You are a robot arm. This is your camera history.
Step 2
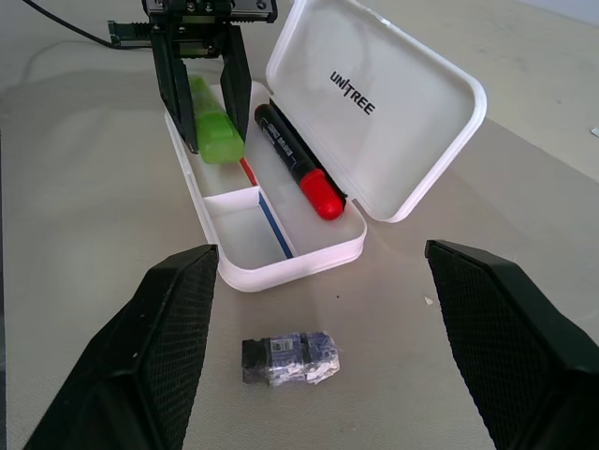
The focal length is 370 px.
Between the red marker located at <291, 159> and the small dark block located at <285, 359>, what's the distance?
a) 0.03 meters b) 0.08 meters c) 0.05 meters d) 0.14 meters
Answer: d)
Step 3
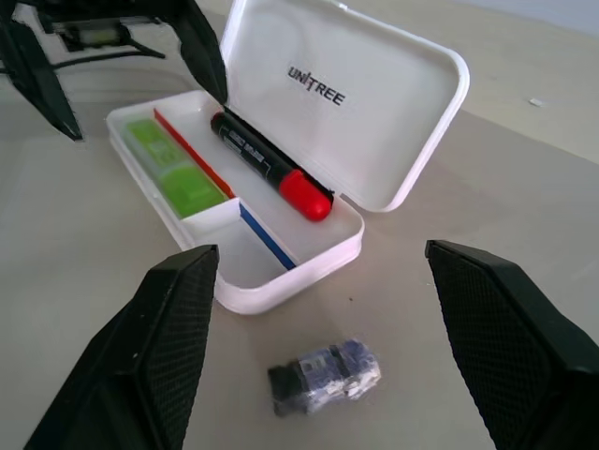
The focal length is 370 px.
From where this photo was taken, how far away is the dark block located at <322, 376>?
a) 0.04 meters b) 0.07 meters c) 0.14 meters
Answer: c)
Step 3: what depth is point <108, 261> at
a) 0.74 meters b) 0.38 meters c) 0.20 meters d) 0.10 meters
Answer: c)
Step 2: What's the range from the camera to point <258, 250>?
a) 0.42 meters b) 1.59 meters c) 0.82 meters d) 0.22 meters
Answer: d)
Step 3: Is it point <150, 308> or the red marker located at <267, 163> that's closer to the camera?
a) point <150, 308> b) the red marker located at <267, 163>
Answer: a)
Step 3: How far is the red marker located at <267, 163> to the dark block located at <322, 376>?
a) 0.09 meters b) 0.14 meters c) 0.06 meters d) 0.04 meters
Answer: b)
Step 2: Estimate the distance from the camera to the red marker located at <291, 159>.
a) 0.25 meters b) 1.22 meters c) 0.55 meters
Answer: a)
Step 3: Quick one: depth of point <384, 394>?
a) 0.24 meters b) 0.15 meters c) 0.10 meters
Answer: b)
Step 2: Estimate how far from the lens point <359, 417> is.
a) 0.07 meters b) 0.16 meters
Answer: b)
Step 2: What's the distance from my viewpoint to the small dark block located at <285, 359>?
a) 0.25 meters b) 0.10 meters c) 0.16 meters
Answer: c)
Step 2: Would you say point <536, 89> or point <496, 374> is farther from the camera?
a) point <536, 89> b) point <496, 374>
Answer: a)
